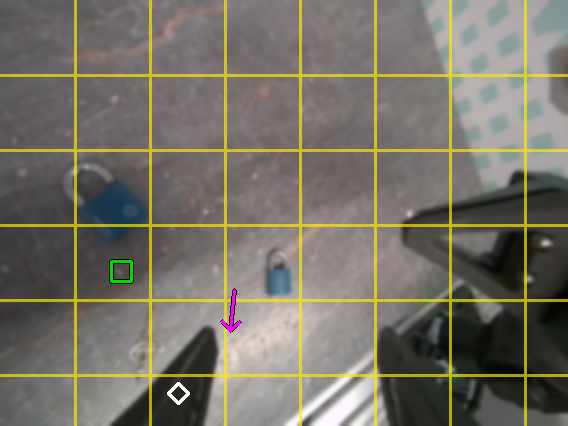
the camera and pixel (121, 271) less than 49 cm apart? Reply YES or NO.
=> YES
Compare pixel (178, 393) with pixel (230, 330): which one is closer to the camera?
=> Pixel (178, 393)
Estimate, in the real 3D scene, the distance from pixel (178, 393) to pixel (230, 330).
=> Roughly 18.3 cm
